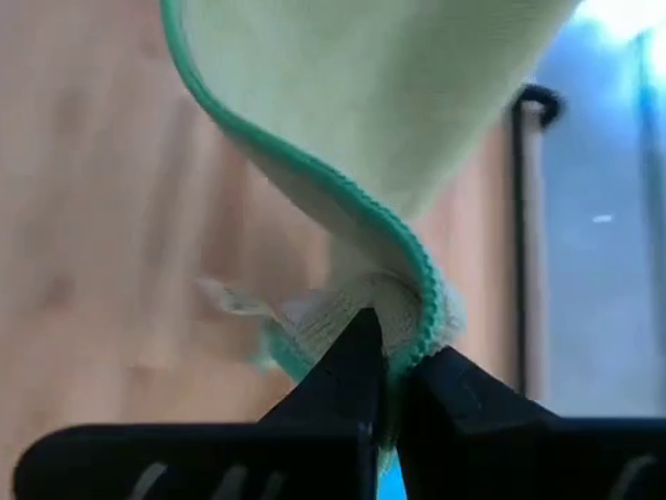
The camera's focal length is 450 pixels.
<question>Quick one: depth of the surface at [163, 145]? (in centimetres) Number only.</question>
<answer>46.4</answer>
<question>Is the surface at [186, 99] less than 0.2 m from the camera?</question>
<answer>No.</answer>
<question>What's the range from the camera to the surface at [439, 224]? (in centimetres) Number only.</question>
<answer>52.9</answer>
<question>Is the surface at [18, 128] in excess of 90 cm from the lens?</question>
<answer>No.</answer>
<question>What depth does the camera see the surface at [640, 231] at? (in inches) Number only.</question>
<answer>66.8</answer>
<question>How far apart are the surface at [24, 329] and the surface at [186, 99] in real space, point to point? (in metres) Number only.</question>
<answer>0.272</answer>
